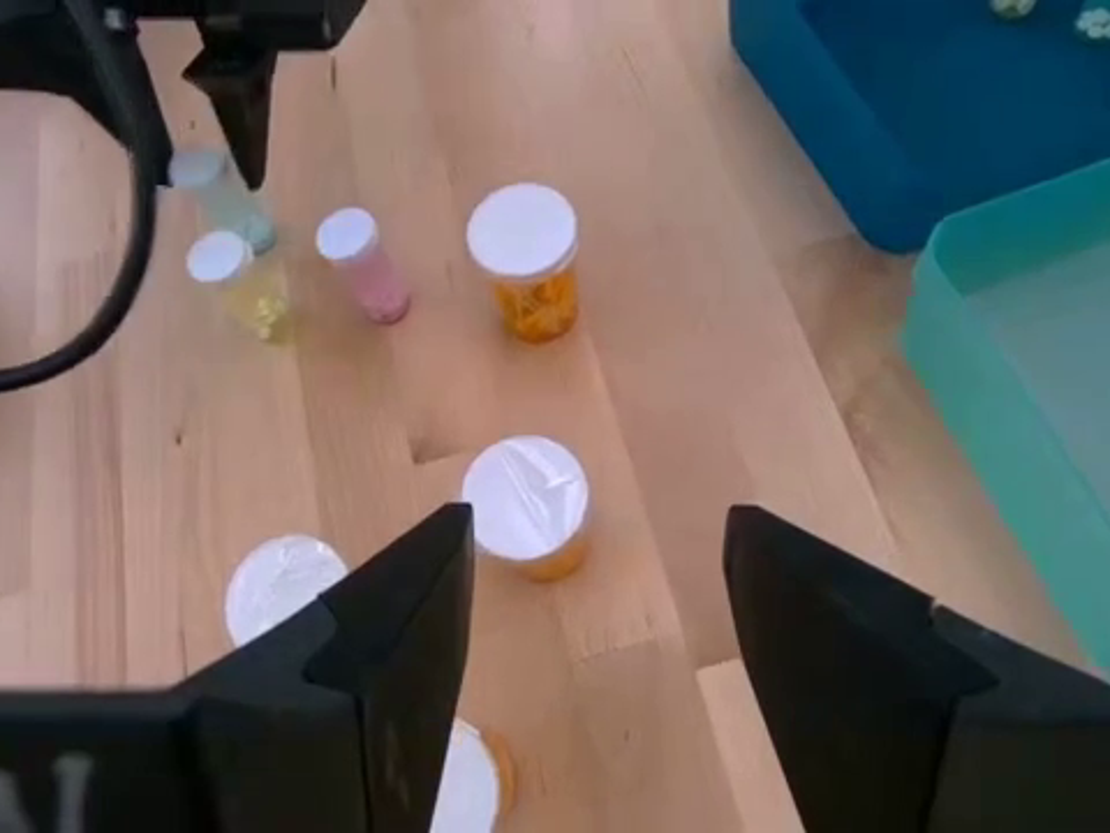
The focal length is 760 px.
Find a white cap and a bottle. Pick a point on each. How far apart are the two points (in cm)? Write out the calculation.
White cap: at (523, 220), depth ≈ 30.9 cm
Bottle: at (348, 244), depth ≈ 31.8 cm
Offset in the image plane ≈ 7.5 cm
Depth offset = 31.8 - 30.9 = 0.9 cm
Total distance = √(offset in the image plane² + depth offset²) = √(7.5² + 0.9²) = 7.6 cm
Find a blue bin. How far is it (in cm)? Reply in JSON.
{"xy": [944, 105], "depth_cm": 38.3}
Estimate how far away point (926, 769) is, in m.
0.062
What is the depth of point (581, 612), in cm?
31.3
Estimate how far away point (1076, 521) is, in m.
0.257
